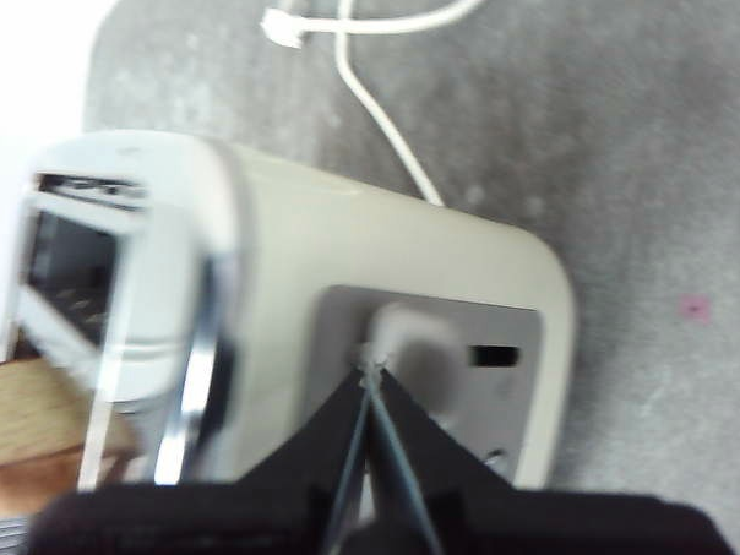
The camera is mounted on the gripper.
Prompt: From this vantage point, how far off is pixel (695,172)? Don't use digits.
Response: Two hundred seventeen millimetres.

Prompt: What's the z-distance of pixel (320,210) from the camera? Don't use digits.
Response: One hundred fifty-one millimetres.

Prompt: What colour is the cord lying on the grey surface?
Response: White

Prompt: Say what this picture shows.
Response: A robot gripper is reaching toward the control end of a cream-coloured appliance that looks like a toaster.

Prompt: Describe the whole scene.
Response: A cream appliance that looks like a toaster sits on a mottled grey surface, with a pale cord running behind it. Dark gripper fingers come in from the bottom edge and meet near a grey panel on the appliance. Something brown is at the left edge, and a small pink mark is on the surface to the right.

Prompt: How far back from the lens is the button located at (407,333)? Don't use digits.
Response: One hundred fifty-seven millimetres.

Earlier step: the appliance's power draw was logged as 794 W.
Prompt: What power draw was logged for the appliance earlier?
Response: 794 W

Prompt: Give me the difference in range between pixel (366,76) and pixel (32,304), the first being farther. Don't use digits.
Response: One hundred twenty-three millimetres.

